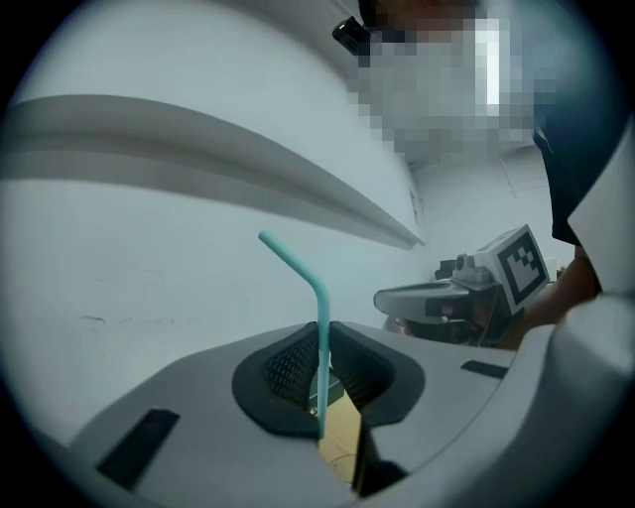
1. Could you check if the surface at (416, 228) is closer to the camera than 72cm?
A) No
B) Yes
A) No
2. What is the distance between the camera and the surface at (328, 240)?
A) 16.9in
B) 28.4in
B) 28.4in
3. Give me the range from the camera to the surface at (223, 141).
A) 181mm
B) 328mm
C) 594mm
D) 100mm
B) 328mm
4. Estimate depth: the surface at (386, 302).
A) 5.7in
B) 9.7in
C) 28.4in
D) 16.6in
A) 5.7in
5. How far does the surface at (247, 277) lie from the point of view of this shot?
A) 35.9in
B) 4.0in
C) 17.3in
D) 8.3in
C) 17.3in
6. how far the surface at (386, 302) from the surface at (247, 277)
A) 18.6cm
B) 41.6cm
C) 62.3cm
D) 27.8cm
B) 41.6cm
